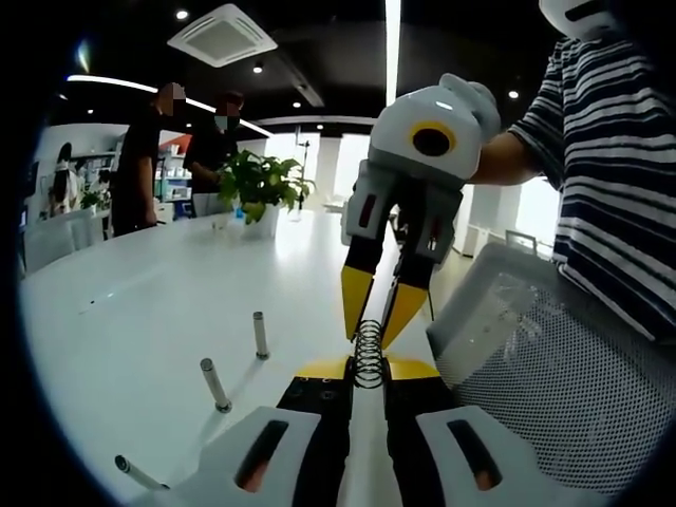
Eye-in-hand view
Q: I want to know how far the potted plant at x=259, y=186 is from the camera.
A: I'd estimate 28.0 in.
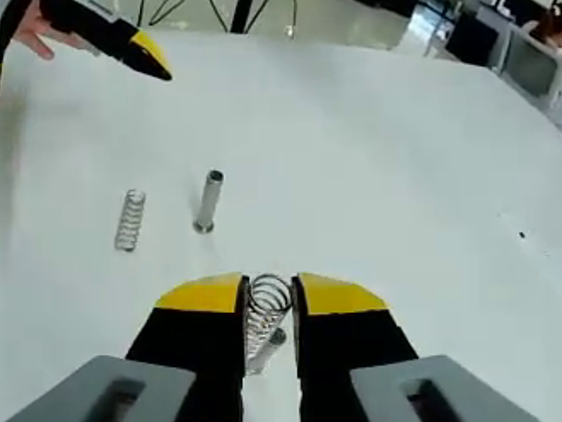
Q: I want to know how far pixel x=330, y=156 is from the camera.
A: I'd estimate 16.7 in.
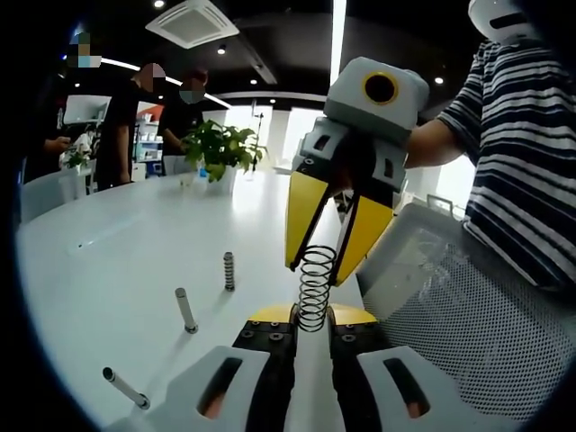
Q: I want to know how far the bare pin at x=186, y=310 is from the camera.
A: I'd estimate 6.0 in.
